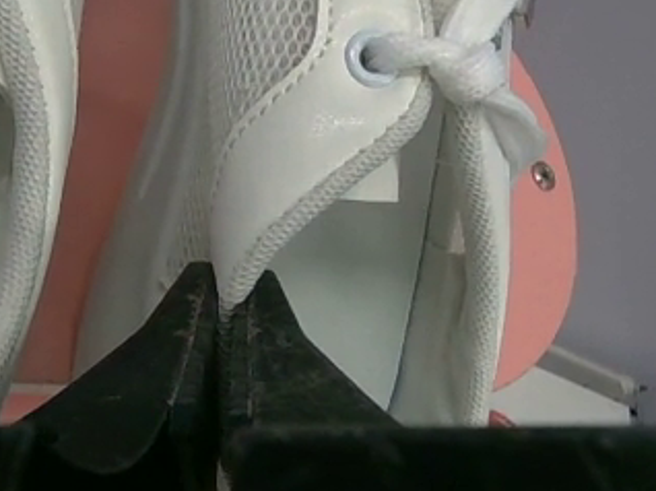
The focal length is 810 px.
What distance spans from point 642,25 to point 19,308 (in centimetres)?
41.9

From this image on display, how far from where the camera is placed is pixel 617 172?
0.581m

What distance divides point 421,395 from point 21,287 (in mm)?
83

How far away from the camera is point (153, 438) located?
72 mm

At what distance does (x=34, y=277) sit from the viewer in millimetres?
117

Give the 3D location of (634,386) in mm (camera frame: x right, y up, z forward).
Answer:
(345, -158, 953)

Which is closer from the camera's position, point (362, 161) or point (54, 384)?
point (362, 161)

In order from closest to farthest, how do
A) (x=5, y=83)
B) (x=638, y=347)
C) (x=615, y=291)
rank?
(x=5, y=83)
(x=615, y=291)
(x=638, y=347)

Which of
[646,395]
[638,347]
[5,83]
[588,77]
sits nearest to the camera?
[5,83]

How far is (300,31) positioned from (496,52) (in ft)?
0.103

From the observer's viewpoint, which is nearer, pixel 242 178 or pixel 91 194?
pixel 242 178

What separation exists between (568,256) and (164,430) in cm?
26.6

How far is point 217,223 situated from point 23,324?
1.31 inches

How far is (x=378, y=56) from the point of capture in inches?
4.84

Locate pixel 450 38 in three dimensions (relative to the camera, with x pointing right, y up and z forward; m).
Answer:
(0.019, 0.032, 0.125)

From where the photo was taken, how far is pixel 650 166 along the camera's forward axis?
56.9 cm

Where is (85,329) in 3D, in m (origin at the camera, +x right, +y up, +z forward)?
(-0.057, -0.020, 0.187)

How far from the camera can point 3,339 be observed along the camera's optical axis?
0.110 metres

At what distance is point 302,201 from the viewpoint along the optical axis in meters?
0.120

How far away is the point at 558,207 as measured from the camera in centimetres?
32.5

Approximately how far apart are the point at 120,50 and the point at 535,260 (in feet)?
0.558

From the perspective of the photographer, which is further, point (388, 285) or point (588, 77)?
point (588, 77)

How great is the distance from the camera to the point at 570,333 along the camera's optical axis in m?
0.851
